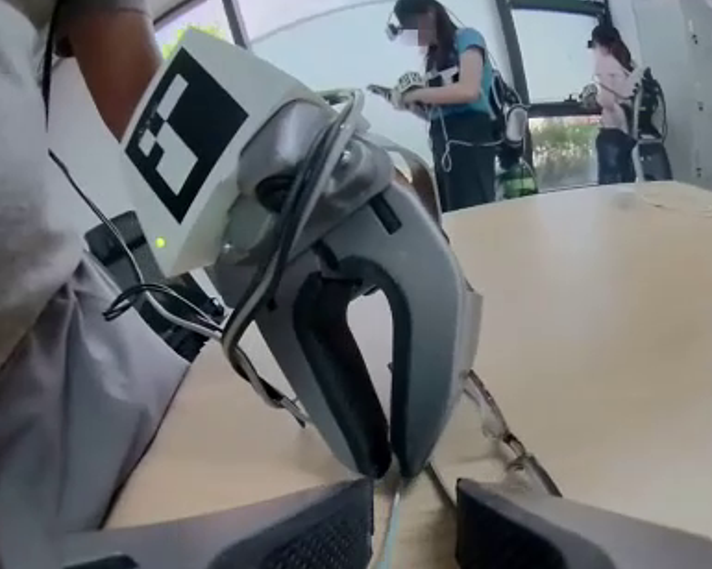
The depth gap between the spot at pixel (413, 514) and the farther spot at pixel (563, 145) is one hundred seventy-one centimetres.
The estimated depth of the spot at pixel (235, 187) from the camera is thirteen centimetres.
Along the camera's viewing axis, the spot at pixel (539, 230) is thirty-five centimetres out.
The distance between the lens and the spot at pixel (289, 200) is eleven centimetres.
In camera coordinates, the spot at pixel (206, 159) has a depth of twelve centimetres.
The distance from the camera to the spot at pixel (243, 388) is twenty-five centimetres.
